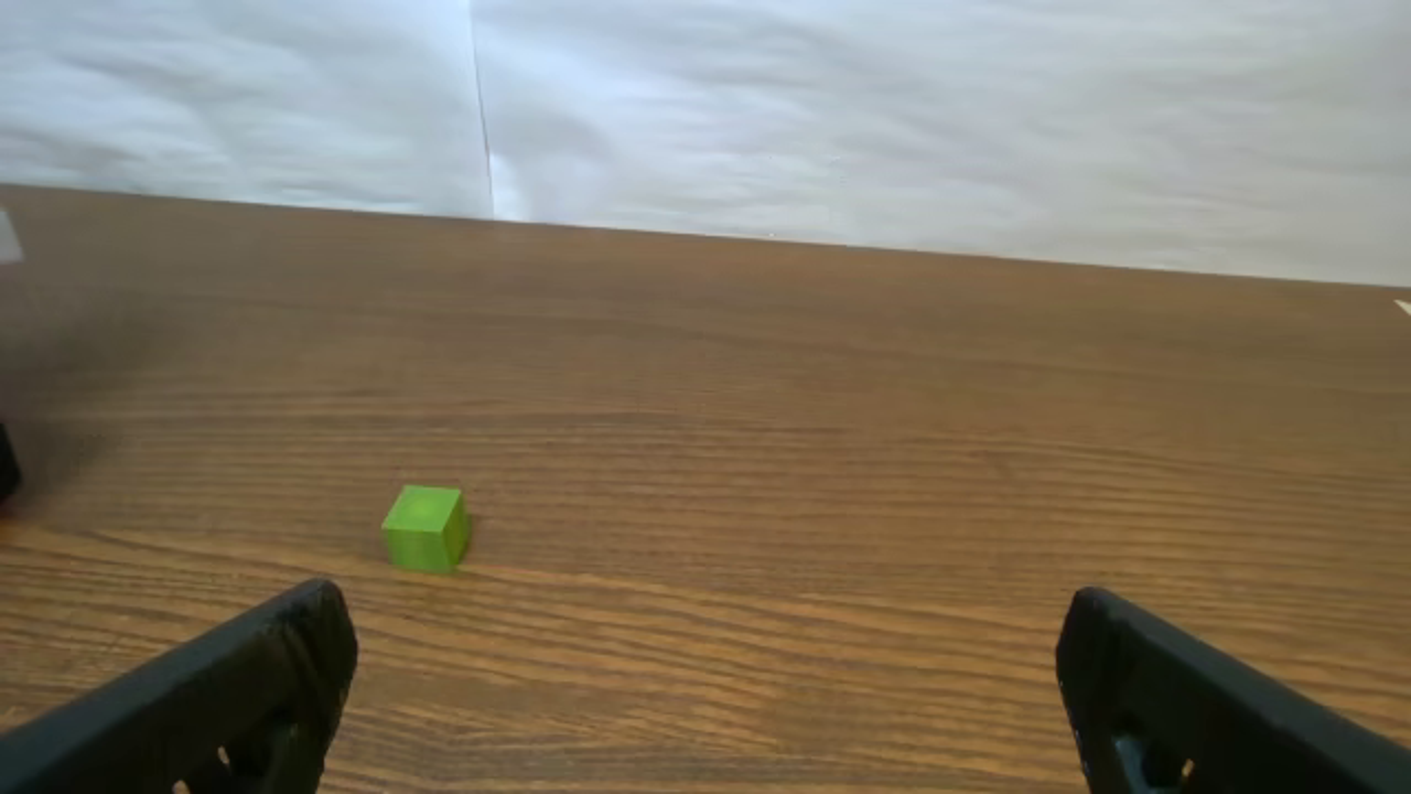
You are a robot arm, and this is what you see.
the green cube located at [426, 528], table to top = 2.4 cm
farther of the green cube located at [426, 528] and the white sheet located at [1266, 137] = the white sheet
